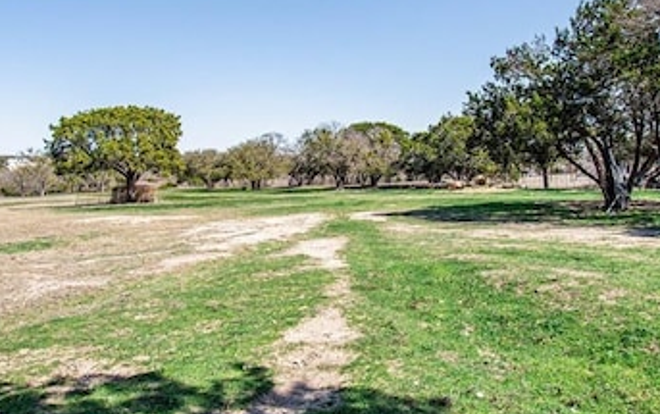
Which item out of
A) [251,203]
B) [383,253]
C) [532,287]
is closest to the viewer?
[532,287]

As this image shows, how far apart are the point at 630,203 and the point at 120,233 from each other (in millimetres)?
20638

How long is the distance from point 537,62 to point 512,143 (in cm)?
334

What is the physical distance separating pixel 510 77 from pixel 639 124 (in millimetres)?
5059

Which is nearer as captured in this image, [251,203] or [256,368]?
[256,368]

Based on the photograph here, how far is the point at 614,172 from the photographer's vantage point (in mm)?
22264

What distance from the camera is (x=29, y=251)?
629 inches

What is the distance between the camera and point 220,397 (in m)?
4.95

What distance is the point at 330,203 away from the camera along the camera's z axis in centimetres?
3591

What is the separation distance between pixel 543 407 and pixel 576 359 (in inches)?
44.9

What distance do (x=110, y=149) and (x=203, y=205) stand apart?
29.5ft

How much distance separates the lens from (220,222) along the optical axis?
938 inches

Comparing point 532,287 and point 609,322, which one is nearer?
point 609,322

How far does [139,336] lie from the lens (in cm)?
694

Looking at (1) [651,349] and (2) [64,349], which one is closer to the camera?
(1) [651,349]

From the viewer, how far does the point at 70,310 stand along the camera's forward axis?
8.56m

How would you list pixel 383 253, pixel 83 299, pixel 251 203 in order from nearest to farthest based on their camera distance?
pixel 83 299 → pixel 383 253 → pixel 251 203

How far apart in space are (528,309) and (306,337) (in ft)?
8.98

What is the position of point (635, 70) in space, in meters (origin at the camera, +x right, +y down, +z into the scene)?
(10.20, -4.57, 18.66)

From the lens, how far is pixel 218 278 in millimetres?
10624

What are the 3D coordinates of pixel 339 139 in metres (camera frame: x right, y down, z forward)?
(1.22, -8.37, 69.71)

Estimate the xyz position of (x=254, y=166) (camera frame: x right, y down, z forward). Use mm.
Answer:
(-9498, -5237, 72352)

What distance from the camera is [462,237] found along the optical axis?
14717 millimetres
